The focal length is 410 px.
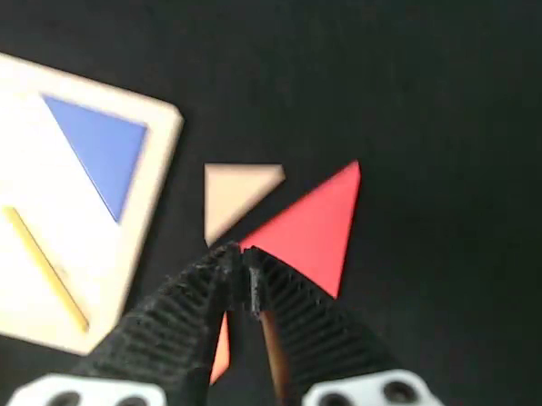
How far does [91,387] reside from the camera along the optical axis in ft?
0.25

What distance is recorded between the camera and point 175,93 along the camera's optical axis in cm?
18.7

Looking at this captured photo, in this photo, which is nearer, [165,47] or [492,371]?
[165,47]

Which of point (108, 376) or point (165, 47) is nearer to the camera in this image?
point (108, 376)

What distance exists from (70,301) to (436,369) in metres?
0.18

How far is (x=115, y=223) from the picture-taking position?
0.19 metres

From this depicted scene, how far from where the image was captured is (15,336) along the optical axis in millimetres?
190

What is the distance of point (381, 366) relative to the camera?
85 millimetres

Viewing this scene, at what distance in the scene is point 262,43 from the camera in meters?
0.19

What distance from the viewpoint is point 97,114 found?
0.18 m

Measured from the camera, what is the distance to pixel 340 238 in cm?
18.9

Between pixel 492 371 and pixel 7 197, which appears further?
pixel 492 371

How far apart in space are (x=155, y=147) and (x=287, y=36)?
0.08m

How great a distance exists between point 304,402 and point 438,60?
6.83 inches

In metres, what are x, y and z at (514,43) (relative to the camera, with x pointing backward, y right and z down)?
(-0.196, 0.115, -0.076)

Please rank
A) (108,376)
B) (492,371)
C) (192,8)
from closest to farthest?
1. (108,376)
2. (192,8)
3. (492,371)

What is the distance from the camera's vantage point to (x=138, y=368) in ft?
0.27

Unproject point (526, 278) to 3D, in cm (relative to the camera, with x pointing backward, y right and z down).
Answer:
(-20.7, 12.7, 3.8)

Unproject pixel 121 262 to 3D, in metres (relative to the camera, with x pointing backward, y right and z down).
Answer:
(-0.189, -0.069, 0.027)

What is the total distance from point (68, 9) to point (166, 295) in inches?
5.86

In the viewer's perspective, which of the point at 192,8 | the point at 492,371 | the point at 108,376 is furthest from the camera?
the point at 492,371

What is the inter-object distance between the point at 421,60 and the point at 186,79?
0.358 feet

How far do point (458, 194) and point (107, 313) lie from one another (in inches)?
6.90
